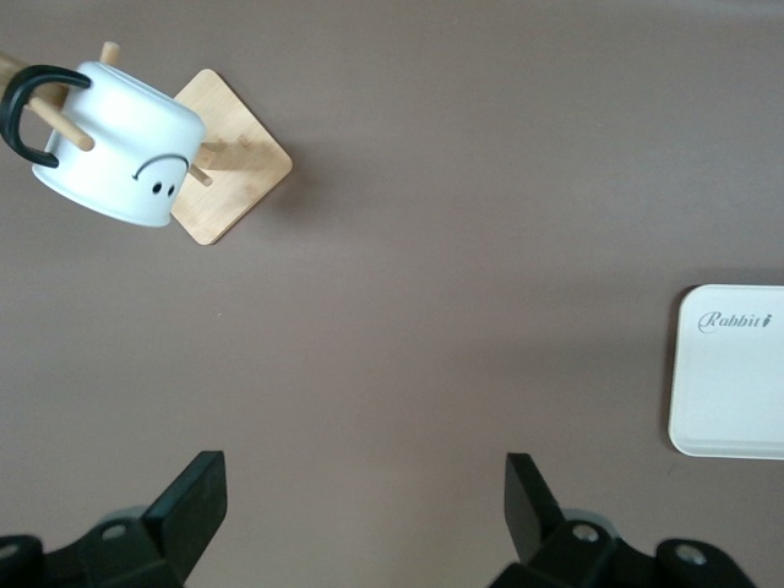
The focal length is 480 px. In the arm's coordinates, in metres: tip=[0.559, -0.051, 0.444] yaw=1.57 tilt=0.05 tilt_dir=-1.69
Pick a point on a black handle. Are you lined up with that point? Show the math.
Black handle: pixel (28, 79)
Going straight down, the gripper lands at: (407, 318)
Offset right in the picture ≈ -0.216 m
Offset up in the picture ≈ 0.191 m
Picture right, in the arm's axes = (cos(yaw), sin(yaw)) = (cos(1.57), sin(1.57)) = (0.001, 1.000)
Picture up, in the arm's axes = (-sin(yaw), cos(yaw)) = (-1.000, 0.001)
Move = offset right × picture right + offset up × picture up = -0.216 × (0.001, 1.000) + 0.191 × (-1.000, 0.001) = (-0.191, -0.216) m
Target = tip + move = (0.559, -0.051) + (-0.191, -0.216) = (0.368, -0.267) m
Distance to move = √((-0.191)² + (-0.216)²) = 0.288 m
Lined up (within 0.02 m)? 0.288 ≥ 0.02, so no
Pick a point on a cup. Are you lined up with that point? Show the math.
Cup: pixel (129, 178)
Going straight down, the gripper lands at: (407, 318)
Offset right in the picture ≈ -0.179 m
Offset up in the picture ≈ 0.136 m
Picture right, in the arm's axes = (cos(yaw), sin(yaw)) = (cos(1.57), sin(1.57)) = (0.001, 1.000)
Picture up, in the arm's axes = (-sin(yaw), cos(yaw)) = (-1.000, 0.001)
Move = offset right × picture right + offset up × picture up = -0.179 × (0.001, 1.000) + 0.136 × (-1.000, 0.001) = (-0.136, -0.179) m
Target = tip + move = (0.559, -0.051) + (-0.136, -0.179) = (0.423, -0.230) m
Distance to move = √((-0.136)² + (-0.179)²) = 0.225 m
Lined up (within 0.02 m)? 0.225 ≥ 0.02, so no
